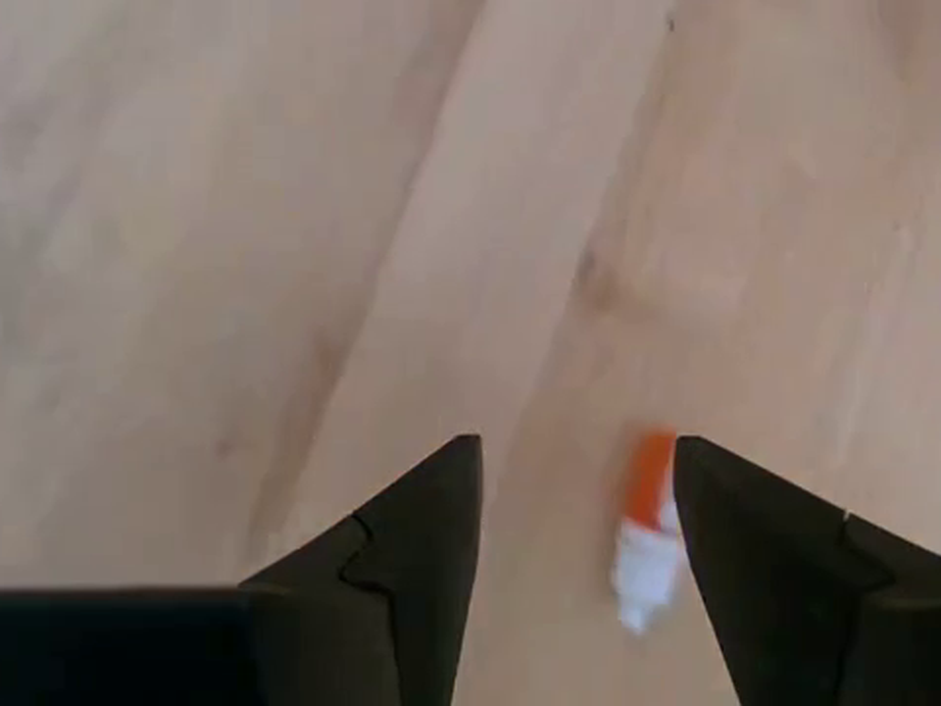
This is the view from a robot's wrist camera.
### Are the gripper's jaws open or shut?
Open

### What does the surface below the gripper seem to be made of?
It seems to be made of pale wood.

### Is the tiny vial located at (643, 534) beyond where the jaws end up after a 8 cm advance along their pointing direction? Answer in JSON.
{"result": false}

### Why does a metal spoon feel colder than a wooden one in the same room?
Metal conducts heat away from your hand faster than wood does.

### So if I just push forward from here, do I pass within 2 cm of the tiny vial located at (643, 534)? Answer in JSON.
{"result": false}

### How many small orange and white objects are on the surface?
Just one

